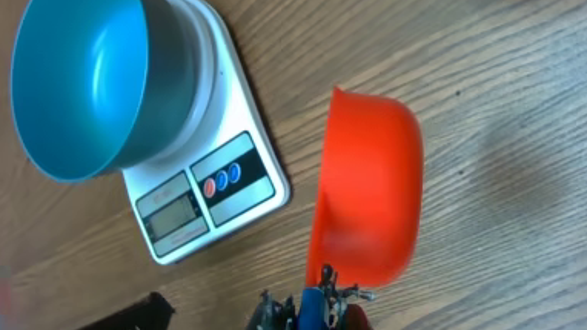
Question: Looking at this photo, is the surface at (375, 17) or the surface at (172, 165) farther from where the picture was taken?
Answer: The surface at (172, 165).

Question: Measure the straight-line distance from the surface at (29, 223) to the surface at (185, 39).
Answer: Around 34.5 cm.

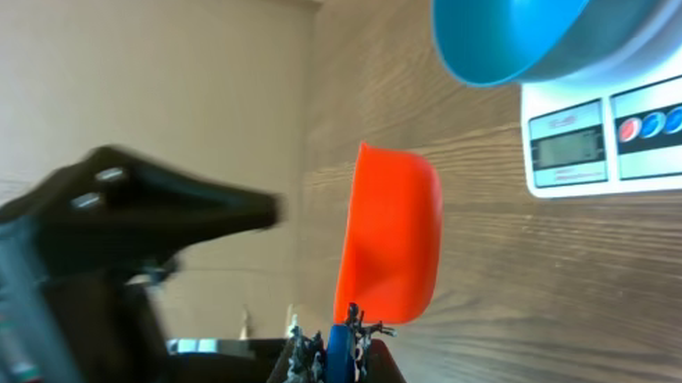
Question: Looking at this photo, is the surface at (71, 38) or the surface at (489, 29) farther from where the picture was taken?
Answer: The surface at (71, 38).

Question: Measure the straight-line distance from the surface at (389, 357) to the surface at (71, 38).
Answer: Around 97.3 cm.

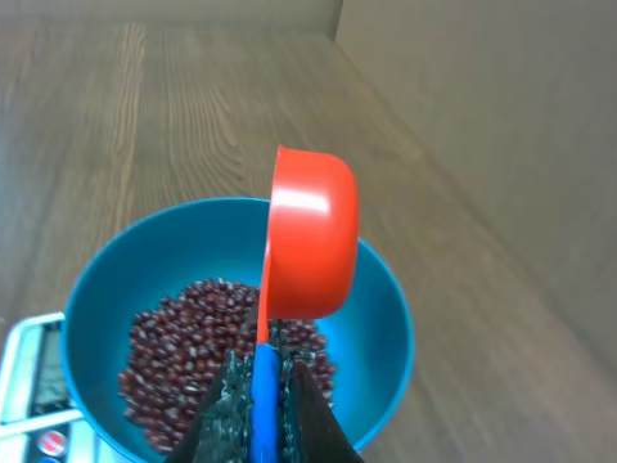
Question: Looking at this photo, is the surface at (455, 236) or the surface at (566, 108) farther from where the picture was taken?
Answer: The surface at (455, 236).

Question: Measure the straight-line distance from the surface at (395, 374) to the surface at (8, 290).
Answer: Around 29.2 cm.

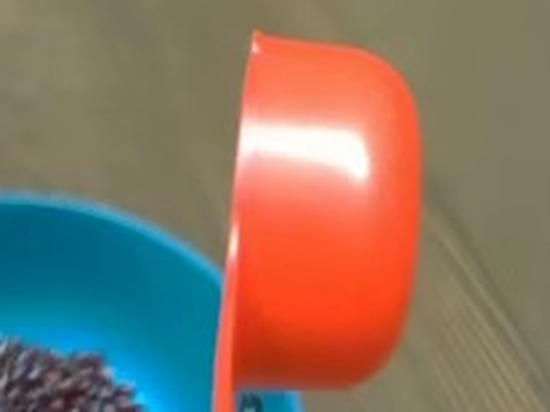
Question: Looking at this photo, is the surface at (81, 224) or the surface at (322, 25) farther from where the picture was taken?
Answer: The surface at (322, 25).

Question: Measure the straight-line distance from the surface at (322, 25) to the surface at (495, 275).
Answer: Around 24.9 cm.

